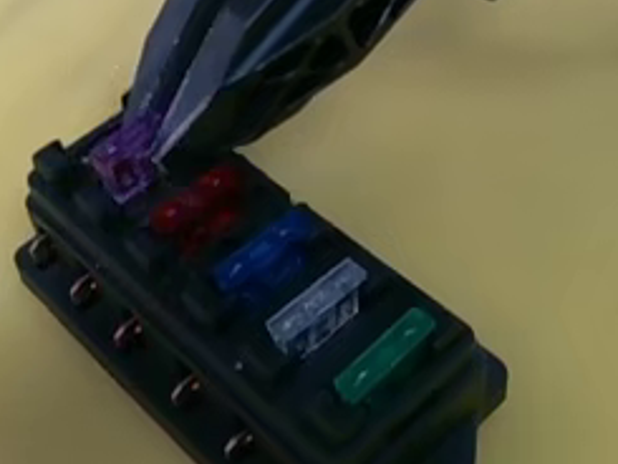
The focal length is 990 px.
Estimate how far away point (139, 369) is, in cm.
18.6
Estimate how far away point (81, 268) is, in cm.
19.6
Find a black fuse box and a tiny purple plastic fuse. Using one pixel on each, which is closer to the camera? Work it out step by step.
Black fuse box: at (311, 377), depth ≈ 16.1 cm
Tiny purple plastic fuse: at (124, 167), depth ≈ 18.5 cm
Comparison: 16.1 < 18.5
Closer: black fuse box
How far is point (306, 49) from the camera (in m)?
0.172
